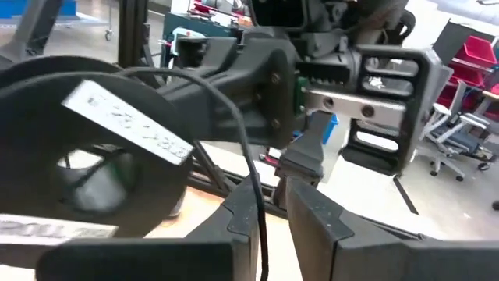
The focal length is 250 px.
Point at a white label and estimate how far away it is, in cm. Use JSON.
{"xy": [90, 101], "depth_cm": 6.7}
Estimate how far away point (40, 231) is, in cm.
7.6
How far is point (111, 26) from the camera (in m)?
4.018
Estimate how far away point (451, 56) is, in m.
3.426
